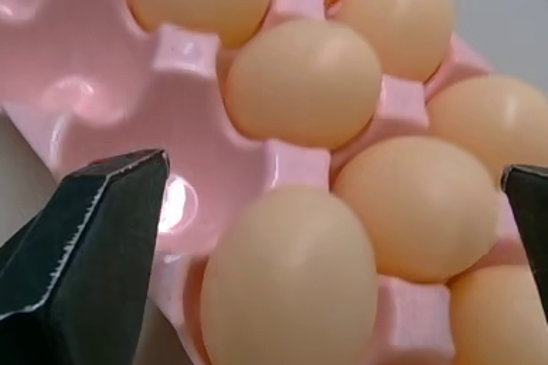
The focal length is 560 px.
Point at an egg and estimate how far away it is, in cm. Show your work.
Pixel: (289, 290)
Opposite edges: (204, 275), (376, 303)
Span in pixels = sqrt((376 - 204)^2 + (303 - 275)^2) = 174 px
Actual span: about 3.7 cm
Distance = focal length * actual span / span in pixels = 560 * 3.7 / 174 = 11.9 cm
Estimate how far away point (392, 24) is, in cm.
17.9
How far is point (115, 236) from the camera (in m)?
0.074
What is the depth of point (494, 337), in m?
0.130
